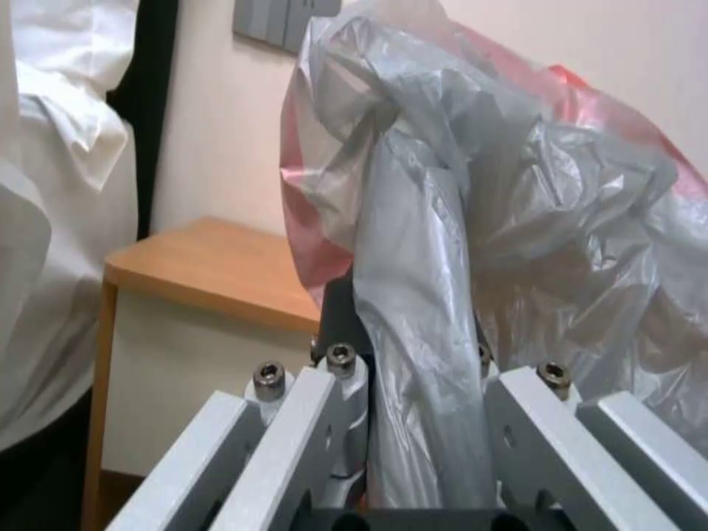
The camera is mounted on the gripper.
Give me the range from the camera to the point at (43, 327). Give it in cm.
Approx. 34.6 centimetres.
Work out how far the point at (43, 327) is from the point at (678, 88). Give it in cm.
Approx. 99.1 centimetres.
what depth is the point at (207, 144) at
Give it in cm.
Approx. 62.6 centimetres.
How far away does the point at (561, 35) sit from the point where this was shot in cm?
Approx. 63.9 centimetres.
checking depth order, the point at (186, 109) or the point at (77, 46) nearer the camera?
The point at (77, 46).
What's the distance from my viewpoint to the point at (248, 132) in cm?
Approx. 62.9 centimetres.
